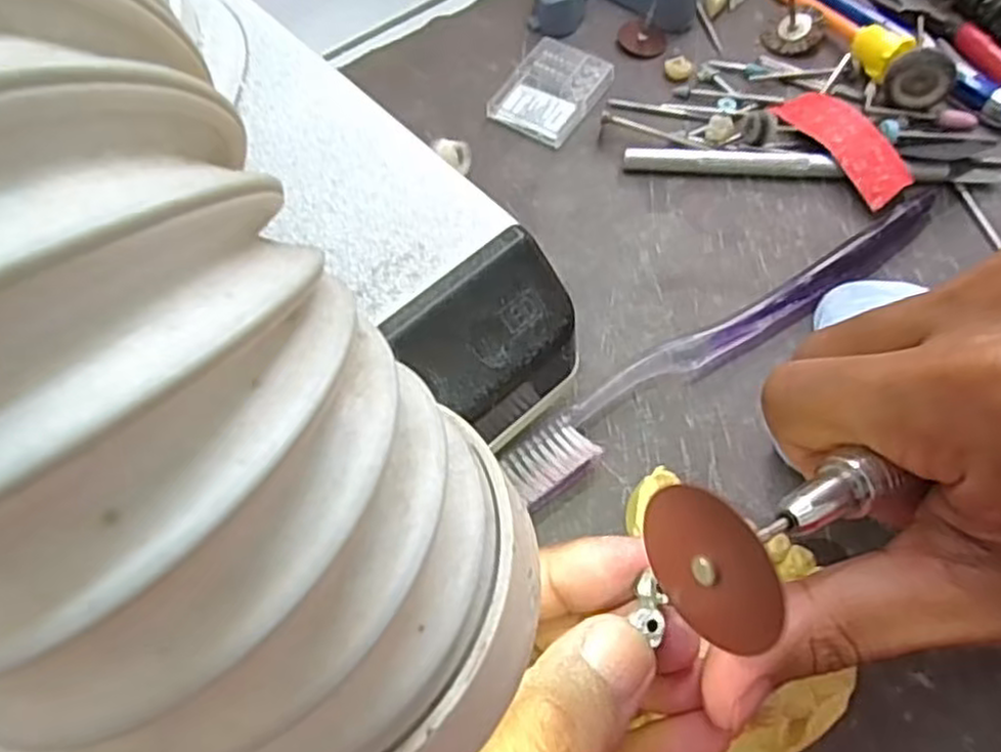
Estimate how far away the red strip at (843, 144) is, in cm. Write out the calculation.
Edges: (799, 95), (898, 193)
Real size across the view: about 5.2 cm
Apparent size = sqrt((898 - 799)^2 + (193 - 95)^2) = 139 px
Focal length: about 760 px
Distance = focal length * real size / apparent size = 760 * 5.2 / 139 = 28.4 cm
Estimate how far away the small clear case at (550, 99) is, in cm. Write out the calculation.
Edges: (585, 51), (519, 134)
Real size across the view: about 4.2 cm
Apparent size = sqrt((585 - 519)^2 + (134 - 51)^2) = 106 px
Distance = focal length * real size / apparent size = 760 * 4.2 / 106 = 30.1 cm
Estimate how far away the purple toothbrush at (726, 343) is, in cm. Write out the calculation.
Edges: (513, 482), (936, 191)
Real size across the view: about 16.8 cm
Apparent size = sqrt((936 - 513)^2 + (482 - 191)^2) = 513 px
Distance = focal length * real size / apparent size = 760 * 16.8 / 513 = 24.9 cm
